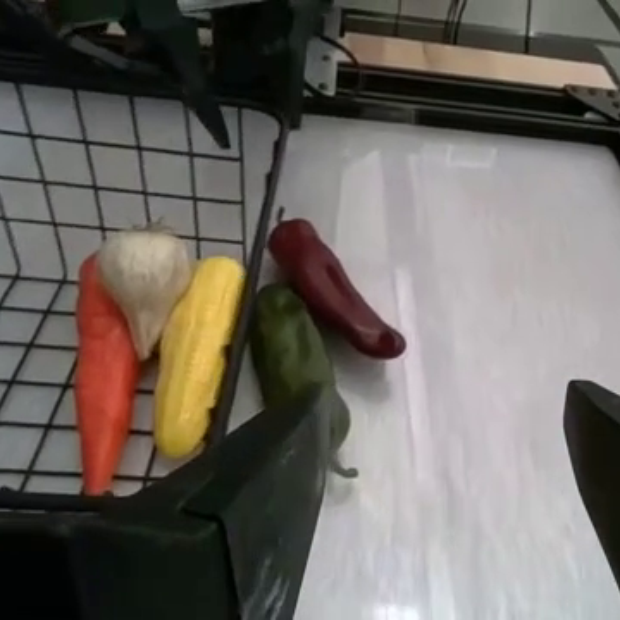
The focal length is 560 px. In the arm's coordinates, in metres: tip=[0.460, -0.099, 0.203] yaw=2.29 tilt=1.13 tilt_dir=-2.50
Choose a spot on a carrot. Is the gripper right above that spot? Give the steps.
Carrot: at (102, 388)
Spot straight below the gripper: below the picture
Error right in the picture ≈ -0.136 m
Error up in the picture ≈ 0.109 m
Picture right, in the arm's axes = (cos(yaw), sin(yaw)) = (cos(2.29), sin(2.29)) = (-0.659, 0.752)
Picture up, in the arm's axes = (-sin(yaw), cos(yaw)) = (-0.752, -0.659)
Move = error right × picture right + error up × picture up = -0.136 × (-0.659, 0.752) + 0.109 × (-0.752, -0.659) = (0.008, -0.174) m
Goal = tip + move = (0.460, -0.099) + (0.008, -0.174) = (0.468, -0.273) m
Length of the move = √(0.008² + (-0.174)²) = 0.174 m
Lined up (within 0.02 m)? 0.174 ≥ 0.02, so no
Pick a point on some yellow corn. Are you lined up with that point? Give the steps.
Yellow corn: at (197, 352)
Spot straight below the gripper: below the picture
Error right in the picture ≈ -0.091 m
Error up in the picture ≈ 0.133 m
Picture right, in the arm's axes = (cos(yaw), sin(yaw)) = (cos(2.29), sin(2.29)) = (-0.659, 0.752)
Picture up, in the arm's axes = (-sin(yaw), cos(yaw)) = (-0.752, -0.659)
Move = error right × picture right + error up × picture up = -0.091 × (-0.659, 0.752) + 0.133 × (-0.752, -0.659) = (-0.040, -0.156) m
Goal = tip + move = (0.460, -0.099) + (-0.040, -0.156) = (0.420, -0.255) m
Length of the move = √((-0.040)² + (-0.156)²) = 0.161 m
Lined up (within 0.02 m)? 0.161 ≥ 0.02, so no
